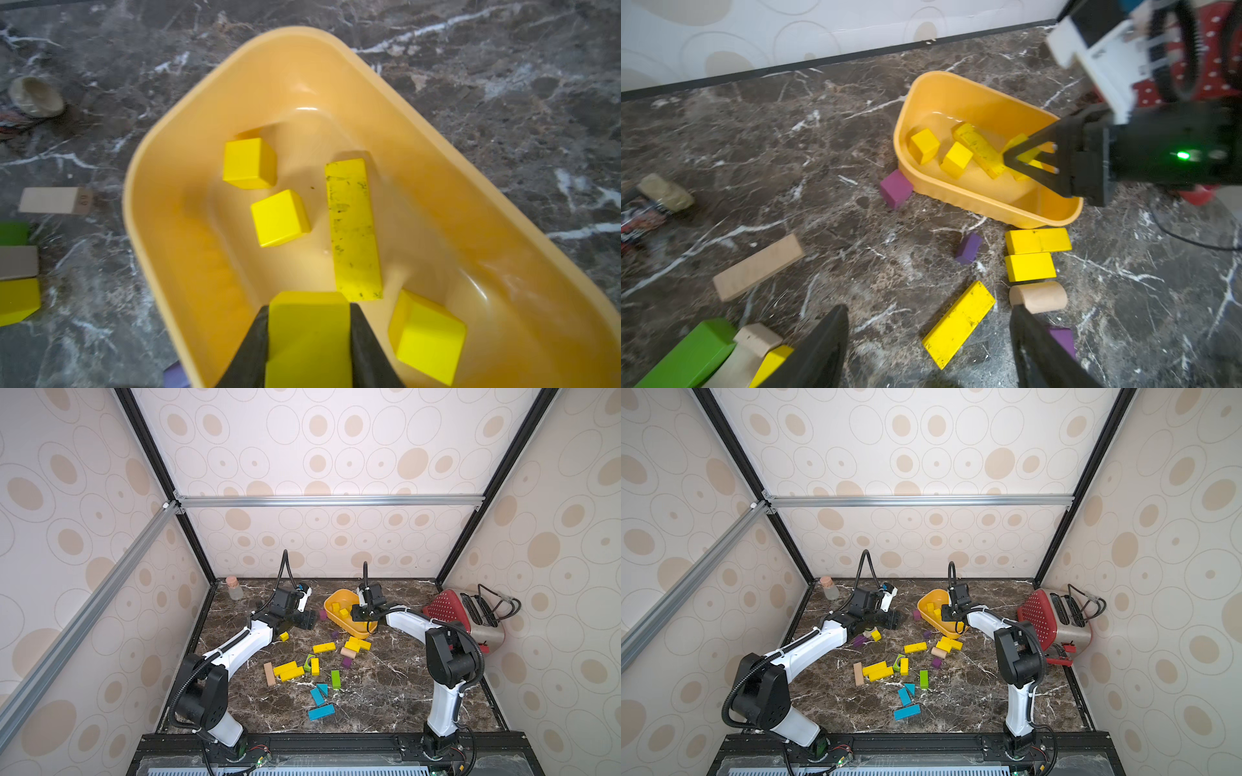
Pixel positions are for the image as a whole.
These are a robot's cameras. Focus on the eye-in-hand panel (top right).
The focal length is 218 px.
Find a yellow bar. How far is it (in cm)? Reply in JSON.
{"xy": [958, 323], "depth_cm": 23.8}
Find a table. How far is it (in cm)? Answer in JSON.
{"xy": [789, 151], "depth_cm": 28.2}
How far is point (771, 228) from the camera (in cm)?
24.5
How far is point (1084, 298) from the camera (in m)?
0.296
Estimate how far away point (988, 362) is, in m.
0.243
